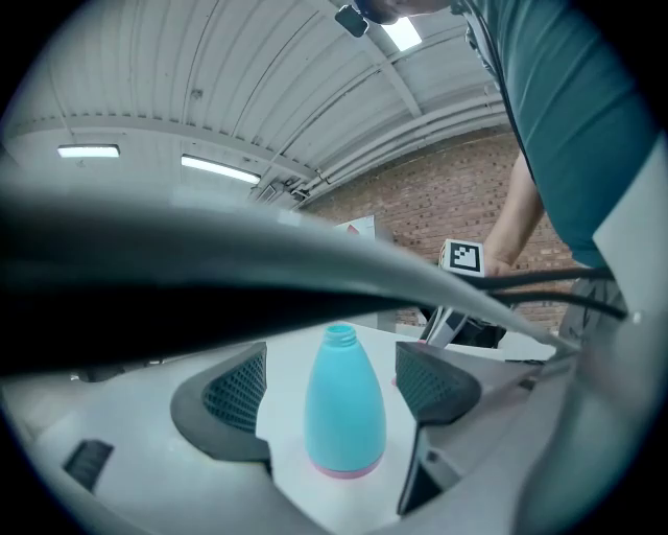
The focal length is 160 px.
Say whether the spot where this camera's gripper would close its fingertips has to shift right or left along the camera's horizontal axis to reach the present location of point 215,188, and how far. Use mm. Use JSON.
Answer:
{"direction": "left", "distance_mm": 2520}

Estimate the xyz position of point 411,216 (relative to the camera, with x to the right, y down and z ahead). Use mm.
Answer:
(928, -603, 1712)

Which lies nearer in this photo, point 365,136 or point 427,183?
point 427,183

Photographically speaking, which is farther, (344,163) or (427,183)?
(344,163)

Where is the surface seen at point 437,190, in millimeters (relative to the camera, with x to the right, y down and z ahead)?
(1171, -864, 1480)

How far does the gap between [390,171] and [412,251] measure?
1120 mm

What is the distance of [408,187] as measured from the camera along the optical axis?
1.72 meters

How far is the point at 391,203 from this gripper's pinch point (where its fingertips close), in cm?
211.9

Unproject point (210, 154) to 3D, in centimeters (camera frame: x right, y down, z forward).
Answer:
(-192.1, -177.3, 176.3)

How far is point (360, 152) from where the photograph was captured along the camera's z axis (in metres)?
1.73

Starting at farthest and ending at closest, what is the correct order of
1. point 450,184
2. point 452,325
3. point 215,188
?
point 215,188 > point 450,184 > point 452,325

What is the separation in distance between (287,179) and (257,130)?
1.23 meters

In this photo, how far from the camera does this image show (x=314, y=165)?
247.0 centimetres

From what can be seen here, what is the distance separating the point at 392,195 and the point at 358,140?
1001mm

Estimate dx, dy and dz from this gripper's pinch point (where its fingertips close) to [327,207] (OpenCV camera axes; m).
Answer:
(-0.121, -1.134, 2.611)

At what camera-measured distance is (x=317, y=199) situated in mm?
2913

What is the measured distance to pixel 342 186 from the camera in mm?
2472

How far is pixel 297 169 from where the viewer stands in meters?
2.34

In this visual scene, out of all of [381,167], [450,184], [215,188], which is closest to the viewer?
[450,184]

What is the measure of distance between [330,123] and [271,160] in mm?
979

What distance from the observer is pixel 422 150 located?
154.8 centimetres

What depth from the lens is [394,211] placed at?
186.9 centimetres

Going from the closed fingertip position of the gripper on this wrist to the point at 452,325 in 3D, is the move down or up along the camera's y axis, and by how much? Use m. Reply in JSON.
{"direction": "down", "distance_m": 0.028}

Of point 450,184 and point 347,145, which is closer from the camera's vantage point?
point 450,184

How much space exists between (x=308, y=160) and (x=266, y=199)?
3.887 feet

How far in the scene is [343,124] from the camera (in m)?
1.63

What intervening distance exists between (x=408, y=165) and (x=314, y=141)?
1356 millimetres
